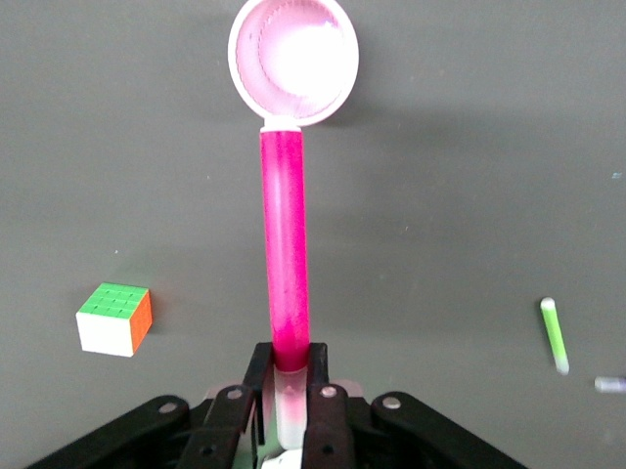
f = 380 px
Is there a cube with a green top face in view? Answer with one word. Yes
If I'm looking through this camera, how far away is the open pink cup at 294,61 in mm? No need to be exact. around 339 mm
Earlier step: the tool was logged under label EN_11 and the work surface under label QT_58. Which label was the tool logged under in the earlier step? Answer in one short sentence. The tool was logged under label EN_11.
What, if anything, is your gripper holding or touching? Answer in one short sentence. The gripper is holding a bright pink handle with a round, pale pink cup at its end.
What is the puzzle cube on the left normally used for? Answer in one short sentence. It is normally used as a toy puzzle, twisted until each face is one colour.
